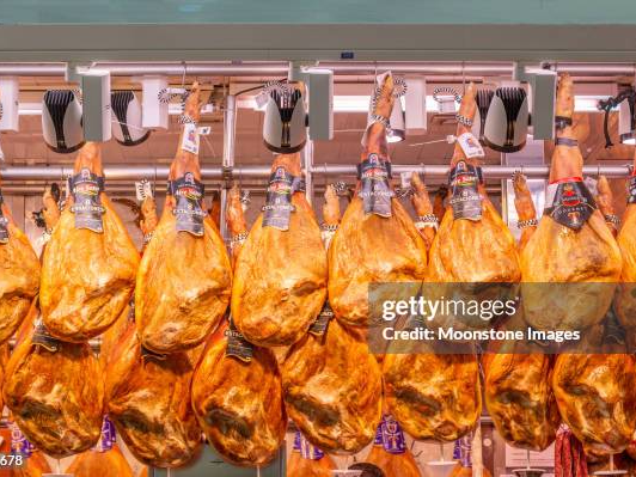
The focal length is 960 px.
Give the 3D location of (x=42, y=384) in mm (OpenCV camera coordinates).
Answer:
(-1003, 531, 3476)

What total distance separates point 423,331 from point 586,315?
1.83 feet

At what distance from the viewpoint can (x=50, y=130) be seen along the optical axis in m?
3.39

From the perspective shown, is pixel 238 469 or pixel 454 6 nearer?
pixel 454 6

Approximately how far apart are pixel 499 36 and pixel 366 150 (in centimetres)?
62

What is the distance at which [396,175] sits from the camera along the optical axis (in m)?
3.84

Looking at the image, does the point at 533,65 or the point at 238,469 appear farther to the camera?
the point at 238,469

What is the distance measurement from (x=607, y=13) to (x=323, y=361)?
60.1 inches

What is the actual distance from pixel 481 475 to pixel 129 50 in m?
2.59

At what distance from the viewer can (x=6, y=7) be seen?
311 centimetres

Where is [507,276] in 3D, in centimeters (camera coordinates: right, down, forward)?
(65, 13, 328)

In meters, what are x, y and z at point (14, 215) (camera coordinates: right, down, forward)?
(-1.96, -0.15, 6.18)

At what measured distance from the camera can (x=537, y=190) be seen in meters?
4.24

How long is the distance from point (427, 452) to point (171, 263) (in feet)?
12.2

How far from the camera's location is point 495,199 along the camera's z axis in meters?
6.17

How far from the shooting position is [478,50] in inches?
126

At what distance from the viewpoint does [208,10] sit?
3.11m

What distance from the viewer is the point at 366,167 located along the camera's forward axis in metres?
3.45

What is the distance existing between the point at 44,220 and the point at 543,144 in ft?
8.44

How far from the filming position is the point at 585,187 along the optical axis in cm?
344
